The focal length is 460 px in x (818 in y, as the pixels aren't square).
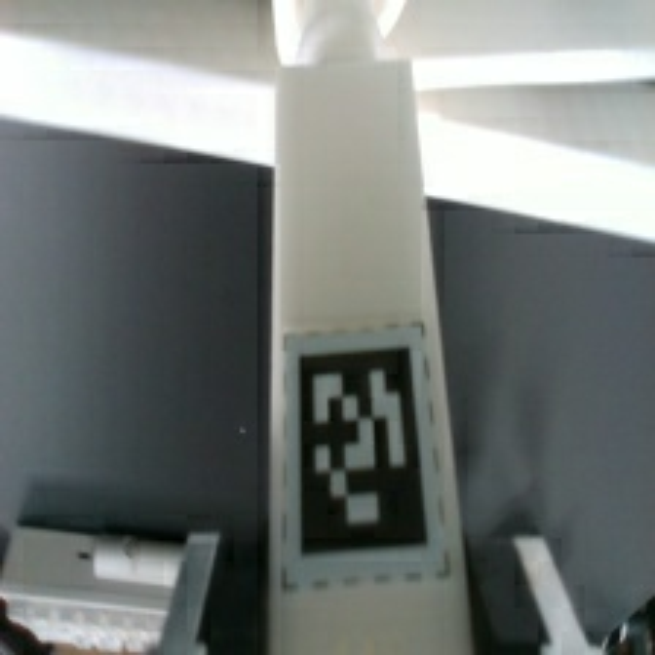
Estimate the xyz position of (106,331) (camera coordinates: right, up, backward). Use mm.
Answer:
(-131, -3, -270)

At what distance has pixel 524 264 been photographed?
9.62 inches

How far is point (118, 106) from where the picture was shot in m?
0.158

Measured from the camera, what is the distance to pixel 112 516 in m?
0.383

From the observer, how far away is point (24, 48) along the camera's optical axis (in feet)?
0.485

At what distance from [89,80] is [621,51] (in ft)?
0.585

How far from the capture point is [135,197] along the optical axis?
0.729 feet

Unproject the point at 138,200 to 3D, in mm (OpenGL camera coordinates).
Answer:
(-93, 33, -223)

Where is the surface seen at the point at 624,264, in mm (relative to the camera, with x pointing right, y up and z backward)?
(155, 17, -245)

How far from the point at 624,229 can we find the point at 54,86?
0.212m

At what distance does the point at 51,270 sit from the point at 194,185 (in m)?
0.090

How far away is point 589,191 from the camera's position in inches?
6.91

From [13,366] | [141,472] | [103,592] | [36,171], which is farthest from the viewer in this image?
[103,592]

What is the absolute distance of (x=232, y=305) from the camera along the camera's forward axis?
0.259 m

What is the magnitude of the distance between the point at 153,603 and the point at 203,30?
33.0 cm

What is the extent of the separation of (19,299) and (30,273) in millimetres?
18

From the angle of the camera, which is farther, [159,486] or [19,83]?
[159,486]

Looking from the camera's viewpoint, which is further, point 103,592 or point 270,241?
point 103,592

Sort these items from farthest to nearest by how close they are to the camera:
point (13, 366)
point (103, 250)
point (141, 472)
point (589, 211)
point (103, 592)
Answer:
point (103, 592)
point (141, 472)
point (13, 366)
point (103, 250)
point (589, 211)

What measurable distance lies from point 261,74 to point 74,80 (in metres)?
0.062

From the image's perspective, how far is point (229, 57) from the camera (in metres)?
0.156

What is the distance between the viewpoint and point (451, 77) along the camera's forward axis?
155mm
